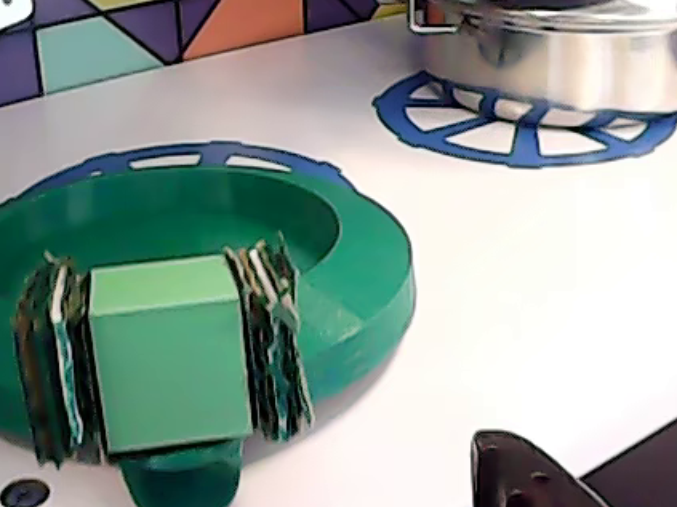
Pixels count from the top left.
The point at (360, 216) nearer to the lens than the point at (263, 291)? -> no
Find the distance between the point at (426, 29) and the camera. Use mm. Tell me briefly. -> Measured from the camera, the point at (426, 29) is 327 millimeters away.
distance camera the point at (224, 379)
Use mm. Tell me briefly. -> The camera sees the point at (224, 379) at a depth of 146 millimeters.
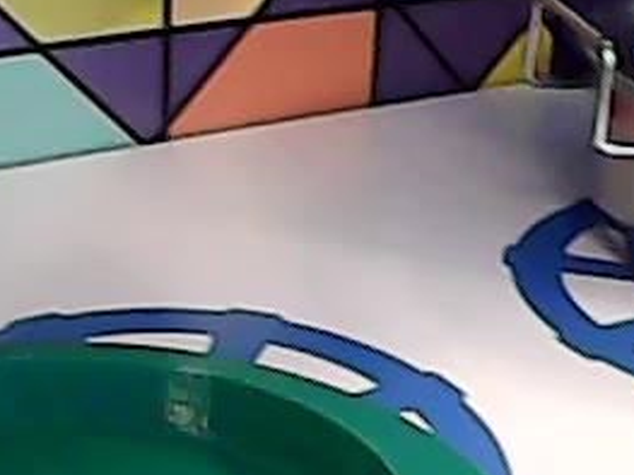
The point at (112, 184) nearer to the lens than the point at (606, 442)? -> no
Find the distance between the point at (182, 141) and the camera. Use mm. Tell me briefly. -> Measured from the camera, the point at (182, 141) is 365 millimeters away.
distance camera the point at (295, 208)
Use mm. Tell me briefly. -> The camera sees the point at (295, 208) at a depth of 328 millimeters.
